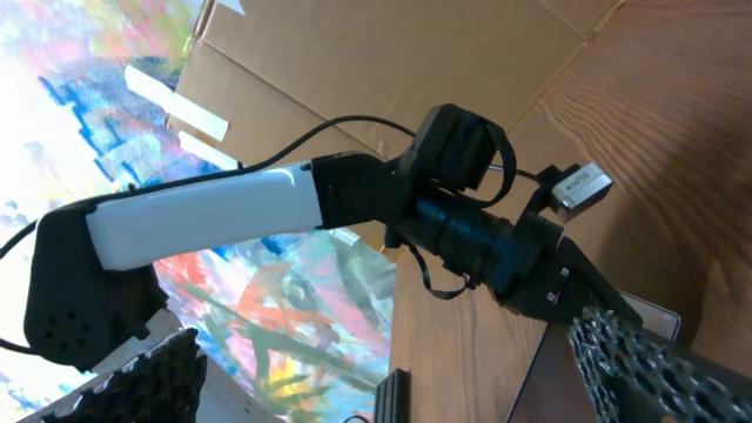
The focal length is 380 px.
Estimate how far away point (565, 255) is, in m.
0.283
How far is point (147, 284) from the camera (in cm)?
34.3
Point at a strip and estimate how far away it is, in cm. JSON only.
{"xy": [145, 86], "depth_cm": 78.9}
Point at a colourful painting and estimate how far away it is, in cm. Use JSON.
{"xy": [286, 295], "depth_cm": 104.1}
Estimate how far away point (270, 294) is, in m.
1.045
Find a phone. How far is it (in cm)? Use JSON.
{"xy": [552, 400], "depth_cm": 33.3}
